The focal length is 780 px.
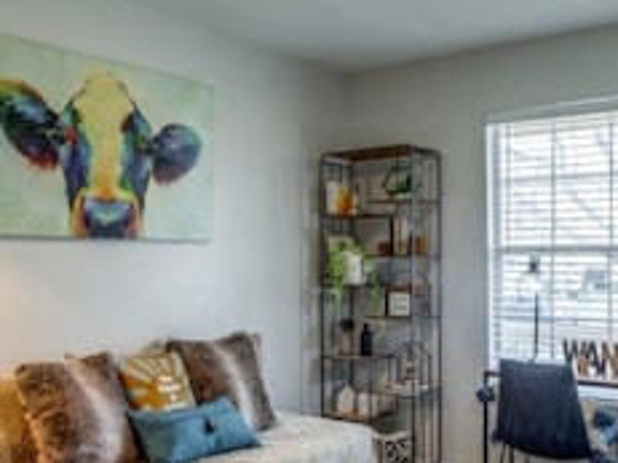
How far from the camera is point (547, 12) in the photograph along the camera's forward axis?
3889 mm

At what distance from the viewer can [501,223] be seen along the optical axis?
448cm

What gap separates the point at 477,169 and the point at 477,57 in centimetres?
64

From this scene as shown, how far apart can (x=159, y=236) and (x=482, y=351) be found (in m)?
1.97

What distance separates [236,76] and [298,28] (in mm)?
425

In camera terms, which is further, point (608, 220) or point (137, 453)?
point (608, 220)

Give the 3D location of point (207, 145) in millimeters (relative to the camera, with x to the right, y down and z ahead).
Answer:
(-532, -434, 3960)

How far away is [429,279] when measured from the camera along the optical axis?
15.3ft

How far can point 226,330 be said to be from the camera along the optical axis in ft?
13.4

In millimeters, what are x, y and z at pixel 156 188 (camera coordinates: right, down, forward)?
(-735, -201, 3661)

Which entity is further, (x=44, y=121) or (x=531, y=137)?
(x=531, y=137)

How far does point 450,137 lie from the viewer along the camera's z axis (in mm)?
4618

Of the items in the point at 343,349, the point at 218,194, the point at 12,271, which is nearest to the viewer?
the point at 12,271

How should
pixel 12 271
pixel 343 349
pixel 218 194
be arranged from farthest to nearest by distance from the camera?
pixel 343 349 → pixel 218 194 → pixel 12 271

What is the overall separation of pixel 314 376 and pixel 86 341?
1717 millimetres

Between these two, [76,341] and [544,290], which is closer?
[76,341]

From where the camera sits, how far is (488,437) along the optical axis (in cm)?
416

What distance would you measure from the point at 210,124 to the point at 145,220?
0.68 m

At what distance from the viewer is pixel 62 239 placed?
3242 millimetres

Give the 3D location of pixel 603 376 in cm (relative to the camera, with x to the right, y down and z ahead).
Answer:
(140, 70, 392)

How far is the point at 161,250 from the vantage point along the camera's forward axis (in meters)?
3.74

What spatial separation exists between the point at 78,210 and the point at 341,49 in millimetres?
1929

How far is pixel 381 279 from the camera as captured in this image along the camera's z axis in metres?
4.75
